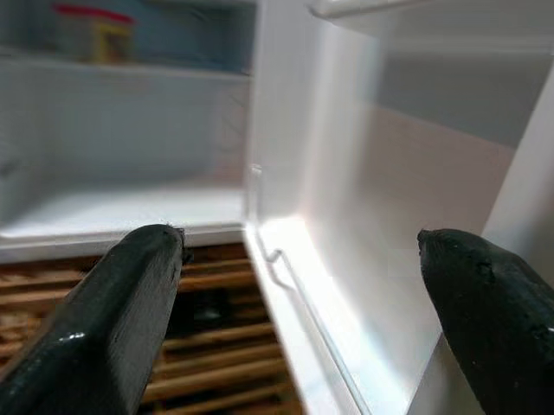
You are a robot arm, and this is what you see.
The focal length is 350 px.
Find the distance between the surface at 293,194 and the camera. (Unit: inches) 17.3 in
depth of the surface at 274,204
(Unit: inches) 17.7 in
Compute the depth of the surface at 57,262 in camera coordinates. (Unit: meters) 0.454 m
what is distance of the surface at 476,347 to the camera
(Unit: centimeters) 7.6 cm
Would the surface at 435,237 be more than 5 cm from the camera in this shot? yes
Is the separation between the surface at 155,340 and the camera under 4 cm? no
